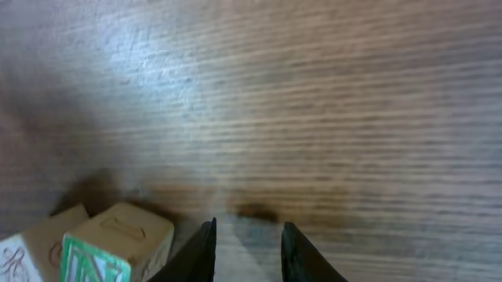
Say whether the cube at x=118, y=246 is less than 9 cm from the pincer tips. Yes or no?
yes
